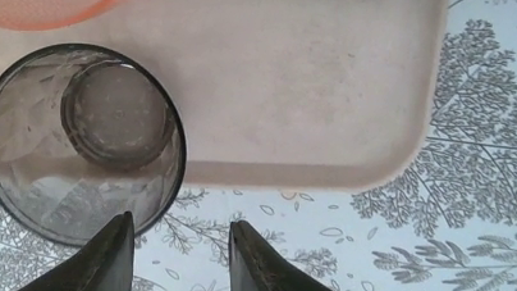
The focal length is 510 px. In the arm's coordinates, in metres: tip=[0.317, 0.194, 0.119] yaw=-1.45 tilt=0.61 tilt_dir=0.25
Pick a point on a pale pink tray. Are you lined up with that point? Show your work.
Pale pink tray: at (311, 27)
Where the gripper would land if lowered straight down: (202, 147)
Offset right in the picture ≈ 0.049 m
Offset up in the picture ≈ 0.058 m
Picture right, in the arm's axes = (cos(yaw), sin(yaw)) = (cos(-1.45), sin(-1.45)) = (0.121, -0.993)
Picture up, in the arm's axes = (-sin(yaw), cos(yaw)) = (0.993, 0.121)
Move = offset right · picture right + offset up · picture up = 0.049 · (0.121, -0.993) + 0.058 · (0.993, 0.121) = (0.064, -0.042) m
Target = tip + move = (0.317, 0.194) + (0.064, -0.042) = (0.381, 0.152) m
Length of the move = √(0.064² + (-0.042)²) = 0.077 m
Lined up (within 0.02 m)? 0.077 ≥ 0.02, so no
